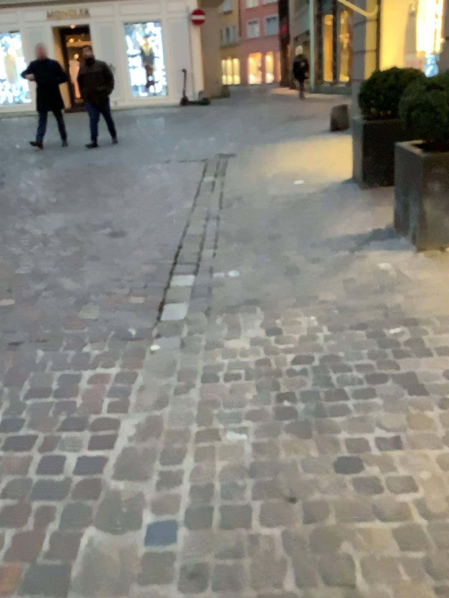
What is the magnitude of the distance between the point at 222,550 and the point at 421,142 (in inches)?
117

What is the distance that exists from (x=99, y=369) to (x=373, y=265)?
1827 mm

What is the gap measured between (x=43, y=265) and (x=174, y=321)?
1377 millimetres

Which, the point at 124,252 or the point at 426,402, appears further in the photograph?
the point at 124,252

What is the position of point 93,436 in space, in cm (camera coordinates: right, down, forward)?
(-47, 49, 213)

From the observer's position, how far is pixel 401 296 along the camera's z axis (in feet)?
10.1

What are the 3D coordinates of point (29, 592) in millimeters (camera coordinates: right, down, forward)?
(-492, 741, 1503)

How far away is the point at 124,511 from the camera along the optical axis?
5.80 feet

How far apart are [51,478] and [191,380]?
74 centimetres

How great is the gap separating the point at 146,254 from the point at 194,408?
201cm

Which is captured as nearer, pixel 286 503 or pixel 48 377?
pixel 286 503

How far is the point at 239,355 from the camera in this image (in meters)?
2.64

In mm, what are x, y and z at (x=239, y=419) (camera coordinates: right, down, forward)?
(53, 442, 2166)

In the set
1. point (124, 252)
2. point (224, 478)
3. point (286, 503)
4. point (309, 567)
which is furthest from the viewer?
point (124, 252)

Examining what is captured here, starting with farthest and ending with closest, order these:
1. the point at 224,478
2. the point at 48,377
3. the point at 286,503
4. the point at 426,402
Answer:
the point at 48,377 → the point at 426,402 → the point at 224,478 → the point at 286,503

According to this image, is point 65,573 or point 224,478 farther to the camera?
point 224,478

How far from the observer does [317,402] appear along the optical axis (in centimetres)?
222

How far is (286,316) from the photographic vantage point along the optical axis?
9.79 feet

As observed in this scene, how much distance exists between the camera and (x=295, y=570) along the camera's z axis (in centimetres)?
152

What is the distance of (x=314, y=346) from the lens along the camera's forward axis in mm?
2645

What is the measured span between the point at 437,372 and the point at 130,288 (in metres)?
1.86

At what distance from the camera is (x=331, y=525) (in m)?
1.64

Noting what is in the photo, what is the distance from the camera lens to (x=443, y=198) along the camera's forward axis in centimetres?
364
